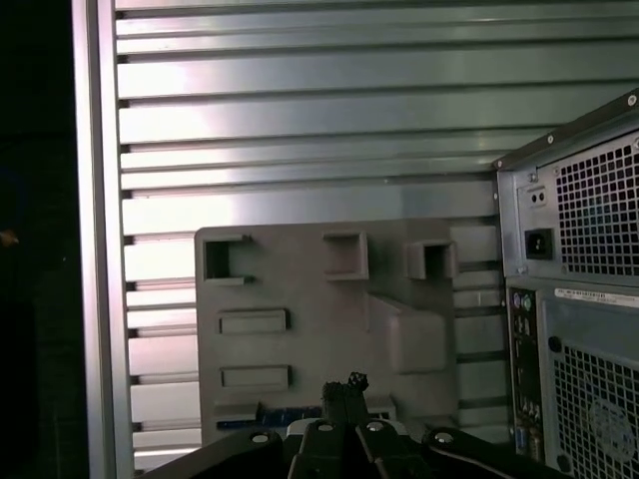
depth of the tray at x=301, y=300
I need it in mm. Tell me briefly.
Roughly 332 millimeters.
depth of the spot at x=375, y=78
I need it in mm. Tell me briefly.
Roughly 347 millimeters.
depth of the spot at x=276, y=324
I need it in mm. Tell me briefly.
Roughly 321 millimeters.
depth of the spot at x=33, y=62
I need it in mm. Tell me briefly.
Roughly 1139 millimeters.
